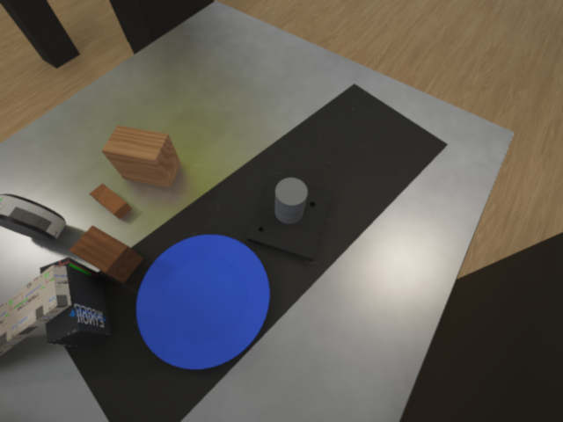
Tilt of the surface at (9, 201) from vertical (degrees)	85 degrees
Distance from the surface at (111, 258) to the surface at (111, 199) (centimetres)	12.0 cm
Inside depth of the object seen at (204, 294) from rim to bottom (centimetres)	1.4 cm
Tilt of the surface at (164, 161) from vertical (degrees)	0 degrees
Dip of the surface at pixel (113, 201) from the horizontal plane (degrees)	0 degrees
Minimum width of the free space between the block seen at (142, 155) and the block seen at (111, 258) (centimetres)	10.8 cm
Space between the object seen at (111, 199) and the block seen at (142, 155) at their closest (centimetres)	2.9 cm
